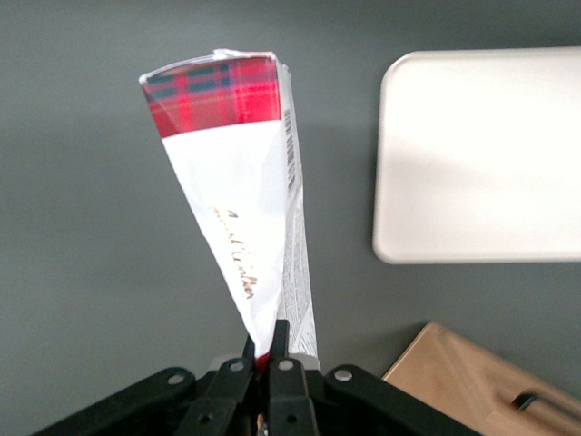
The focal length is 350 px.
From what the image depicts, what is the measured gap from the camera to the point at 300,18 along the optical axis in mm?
399

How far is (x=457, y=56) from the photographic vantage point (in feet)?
1.33

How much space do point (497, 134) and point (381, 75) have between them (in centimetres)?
16.4

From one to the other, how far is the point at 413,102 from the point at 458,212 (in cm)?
15.9

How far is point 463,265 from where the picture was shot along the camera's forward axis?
1.645 ft

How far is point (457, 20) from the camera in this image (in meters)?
0.40

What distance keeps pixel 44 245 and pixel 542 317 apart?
2.444 ft

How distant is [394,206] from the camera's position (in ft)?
1.54

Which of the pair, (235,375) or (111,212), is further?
(111,212)

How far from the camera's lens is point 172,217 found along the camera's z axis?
19.20 inches

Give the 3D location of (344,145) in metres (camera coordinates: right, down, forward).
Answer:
(0.065, -0.097, 0.446)

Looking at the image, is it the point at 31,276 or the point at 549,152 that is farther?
the point at 31,276

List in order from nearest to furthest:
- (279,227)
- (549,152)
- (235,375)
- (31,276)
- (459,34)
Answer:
(235,375), (279,227), (459,34), (549,152), (31,276)

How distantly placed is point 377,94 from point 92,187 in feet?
1.29

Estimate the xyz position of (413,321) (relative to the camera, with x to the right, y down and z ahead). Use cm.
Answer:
(18.4, 15.0, 53.6)

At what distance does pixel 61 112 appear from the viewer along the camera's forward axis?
44.2cm

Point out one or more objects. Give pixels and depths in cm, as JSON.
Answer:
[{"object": "red cookie box", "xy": [237, 199], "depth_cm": 12.8}, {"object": "tray", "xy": [480, 154], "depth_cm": 44.3}]

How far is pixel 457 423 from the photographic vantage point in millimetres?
88
